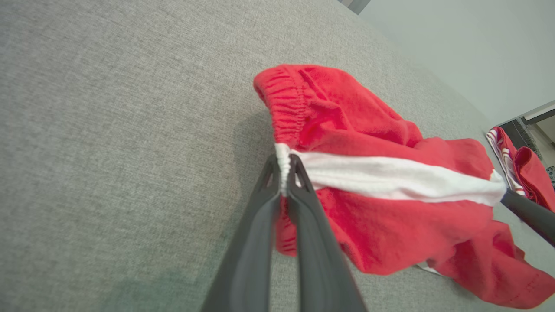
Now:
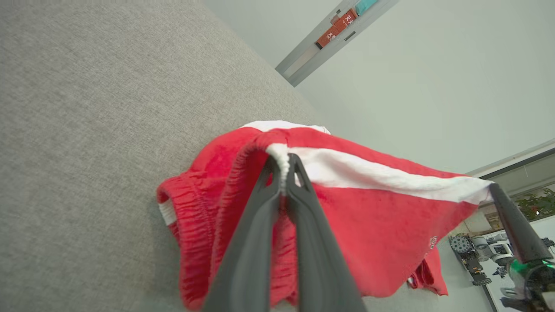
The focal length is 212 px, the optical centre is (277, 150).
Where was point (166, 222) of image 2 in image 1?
hidden
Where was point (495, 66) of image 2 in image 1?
out of view
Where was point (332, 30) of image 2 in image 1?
out of view
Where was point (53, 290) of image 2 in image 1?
[230, 240]
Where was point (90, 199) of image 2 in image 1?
[235, 156]
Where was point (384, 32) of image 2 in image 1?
out of view
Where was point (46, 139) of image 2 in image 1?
[181, 104]
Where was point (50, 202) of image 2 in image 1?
[204, 162]
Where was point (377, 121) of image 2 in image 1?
[457, 43]
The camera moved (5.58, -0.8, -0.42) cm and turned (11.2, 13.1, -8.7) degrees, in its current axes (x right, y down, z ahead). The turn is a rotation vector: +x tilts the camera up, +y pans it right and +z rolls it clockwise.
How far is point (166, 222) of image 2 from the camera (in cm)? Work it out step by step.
In image 1: hidden, so can't triangulate
Depth by eye ~ 14.3 cm
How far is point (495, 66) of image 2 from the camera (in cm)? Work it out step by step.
In image 1: out of view, so can't triangulate
Depth by eye ~ 63.7 cm
